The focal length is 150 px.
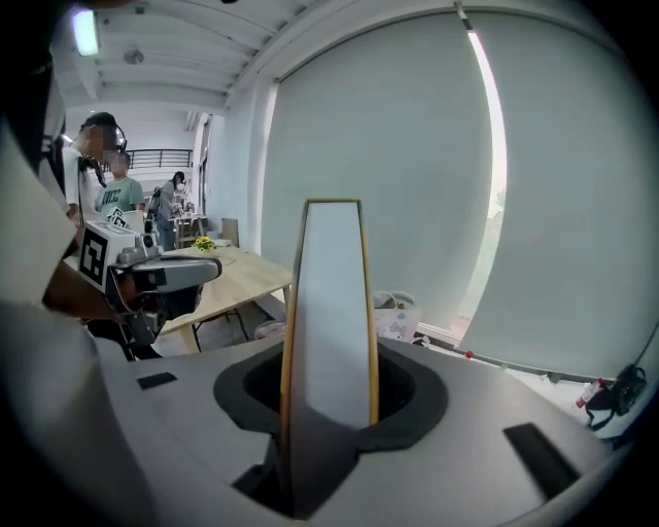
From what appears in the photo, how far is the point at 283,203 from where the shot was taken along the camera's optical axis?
4.298ft

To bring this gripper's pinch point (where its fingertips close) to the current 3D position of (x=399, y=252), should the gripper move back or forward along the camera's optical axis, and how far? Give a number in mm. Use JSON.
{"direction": "forward", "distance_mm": 733}

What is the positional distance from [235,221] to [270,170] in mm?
753

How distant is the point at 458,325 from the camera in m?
0.739

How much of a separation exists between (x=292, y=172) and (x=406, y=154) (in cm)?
88.1

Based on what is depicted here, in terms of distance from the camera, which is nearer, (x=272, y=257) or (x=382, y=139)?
(x=382, y=139)

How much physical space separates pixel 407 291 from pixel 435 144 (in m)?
0.810

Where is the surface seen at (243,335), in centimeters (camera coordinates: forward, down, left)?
(132.7, 73.0, 85.2)

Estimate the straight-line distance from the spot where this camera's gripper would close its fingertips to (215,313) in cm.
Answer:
62.4

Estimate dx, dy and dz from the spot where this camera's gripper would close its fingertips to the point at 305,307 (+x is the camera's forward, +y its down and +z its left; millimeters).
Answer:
(-43, -33, 4)

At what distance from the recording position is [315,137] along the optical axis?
98.5 centimetres

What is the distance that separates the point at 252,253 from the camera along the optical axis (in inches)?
50.16

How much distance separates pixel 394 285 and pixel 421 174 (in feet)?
2.080

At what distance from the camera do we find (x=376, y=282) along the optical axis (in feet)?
3.177

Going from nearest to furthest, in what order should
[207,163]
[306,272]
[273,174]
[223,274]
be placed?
[306,272] < [223,274] < [273,174] < [207,163]

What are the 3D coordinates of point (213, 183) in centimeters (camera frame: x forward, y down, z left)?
(215.4, -131.3, 200.7)

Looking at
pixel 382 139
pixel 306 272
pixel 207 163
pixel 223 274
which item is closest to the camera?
pixel 306 272

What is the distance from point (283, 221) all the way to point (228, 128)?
1.810m

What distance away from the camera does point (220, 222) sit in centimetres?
206.1

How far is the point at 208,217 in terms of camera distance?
265.9 centimetres

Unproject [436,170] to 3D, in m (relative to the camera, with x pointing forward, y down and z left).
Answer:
(0.618, -0.440, -0.512)

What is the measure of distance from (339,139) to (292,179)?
49.8 centimetres

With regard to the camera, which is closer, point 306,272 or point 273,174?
point 306,272

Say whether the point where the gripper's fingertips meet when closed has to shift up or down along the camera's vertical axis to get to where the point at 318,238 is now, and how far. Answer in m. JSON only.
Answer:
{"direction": "up", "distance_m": 0.064}

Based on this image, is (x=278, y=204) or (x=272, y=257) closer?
(x=278, y=204)

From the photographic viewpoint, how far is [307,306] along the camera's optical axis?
6.3 centimetres

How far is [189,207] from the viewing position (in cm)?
394.6
